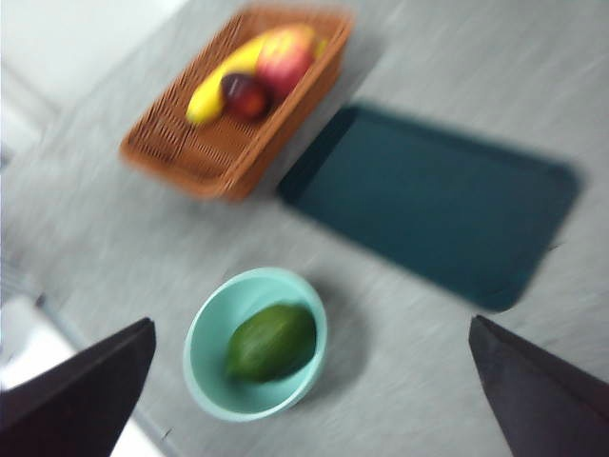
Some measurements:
Distance of the dark teal tray located at [433, 202] from the gripper fingertips?
=> 325 mm
Which way is the brown wicker basket located at [239, 102] from the gripper, left or right?
=> left
How far to go forward till I'm level with the red-orange apple located at [284, 58]?
=> 437 mm
How far away is the pale teal bowl located at [213, 345] from the hand's fingertips?
=> 275 mm
Vertically, in the tool's frame, how far is it from the tool tip's line to the brown wicker basket located at [239, 102]?
=> up 25 mm
Please state the horizontal and vertical adjustment that aligns the gripper's axis with the red-orange apple located at [284, 58].
=> left 32 mm / up 74 mm
How far forward is the brown wicker basket located at [239, 102], measured from the fingertips along where the gripper points?
=> 434 mm
